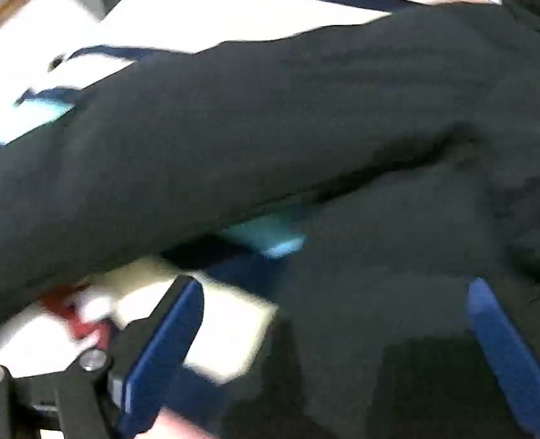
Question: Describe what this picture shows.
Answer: A blurry close-up shows black fabric, perhaps a garment, lying over a colorful patterned surface, with black and blue gripper fingers at the lower edges.

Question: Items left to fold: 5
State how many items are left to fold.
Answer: There are 5 items left to fold.

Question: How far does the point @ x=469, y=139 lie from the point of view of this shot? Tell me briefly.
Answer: About 22 cm.

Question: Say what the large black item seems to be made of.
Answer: It seems to be made of soft fabric.

